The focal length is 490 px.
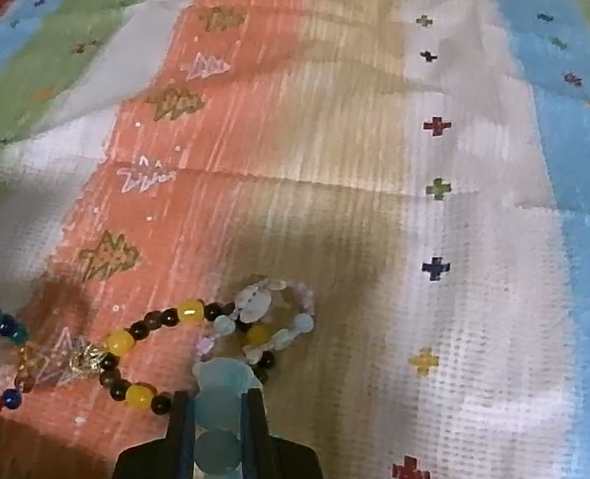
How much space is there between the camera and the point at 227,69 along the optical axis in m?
0.392

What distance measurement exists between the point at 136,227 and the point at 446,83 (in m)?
0.261

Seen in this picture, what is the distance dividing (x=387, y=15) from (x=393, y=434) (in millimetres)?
382

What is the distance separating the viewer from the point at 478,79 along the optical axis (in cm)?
36.7

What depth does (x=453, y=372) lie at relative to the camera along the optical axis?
0.759 ft

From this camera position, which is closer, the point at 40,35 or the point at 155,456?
the point at 155,456

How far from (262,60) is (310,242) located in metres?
0.193

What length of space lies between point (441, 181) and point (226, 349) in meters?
0.171

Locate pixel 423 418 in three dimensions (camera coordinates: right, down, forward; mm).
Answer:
(64, 84, 221)

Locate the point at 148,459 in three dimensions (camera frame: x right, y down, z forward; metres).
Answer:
(-0.027, 0.042, 0.084)

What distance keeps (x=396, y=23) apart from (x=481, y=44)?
0.081 metres

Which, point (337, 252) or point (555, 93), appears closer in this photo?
point (337, 252)

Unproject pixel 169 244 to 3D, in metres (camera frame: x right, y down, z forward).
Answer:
(-0.074, 0.003, 0.284)

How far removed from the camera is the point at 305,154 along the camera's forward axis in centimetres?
32.2

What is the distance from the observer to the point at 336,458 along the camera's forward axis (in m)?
0.207

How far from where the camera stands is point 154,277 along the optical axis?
271 millimetres

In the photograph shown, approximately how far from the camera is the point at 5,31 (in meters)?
0.485

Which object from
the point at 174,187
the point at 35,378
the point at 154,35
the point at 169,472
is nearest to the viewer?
the point at 169,472

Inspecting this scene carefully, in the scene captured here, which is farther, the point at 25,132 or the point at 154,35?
the point at 154,35

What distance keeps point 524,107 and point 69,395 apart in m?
0.368

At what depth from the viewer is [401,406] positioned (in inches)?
8.80

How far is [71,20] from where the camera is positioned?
1.555 feet

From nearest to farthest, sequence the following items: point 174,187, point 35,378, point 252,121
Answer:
1. point 35,378
2. point 174,187
3. point 252,121
